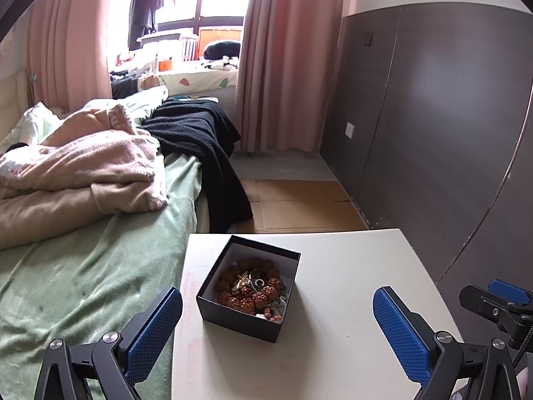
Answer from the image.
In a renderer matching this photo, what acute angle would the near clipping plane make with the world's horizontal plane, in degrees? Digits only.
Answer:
55
